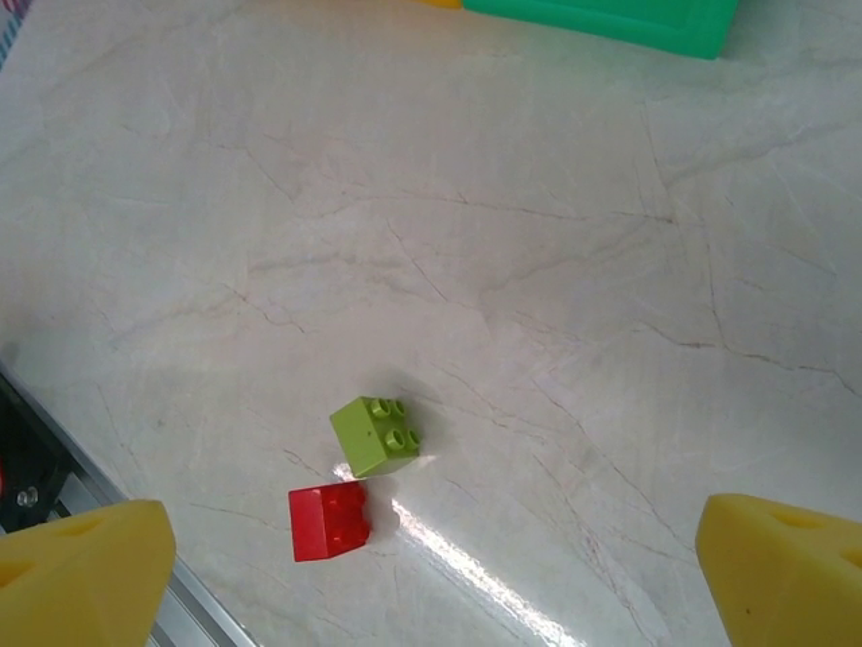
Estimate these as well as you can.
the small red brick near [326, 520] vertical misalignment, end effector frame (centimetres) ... down by 11.1
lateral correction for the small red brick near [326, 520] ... left
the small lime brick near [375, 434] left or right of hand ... left
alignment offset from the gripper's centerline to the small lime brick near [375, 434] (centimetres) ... left by 2.4; down by 7.3
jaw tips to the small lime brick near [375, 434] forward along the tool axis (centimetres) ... 11.9
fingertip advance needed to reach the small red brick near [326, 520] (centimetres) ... 10.6
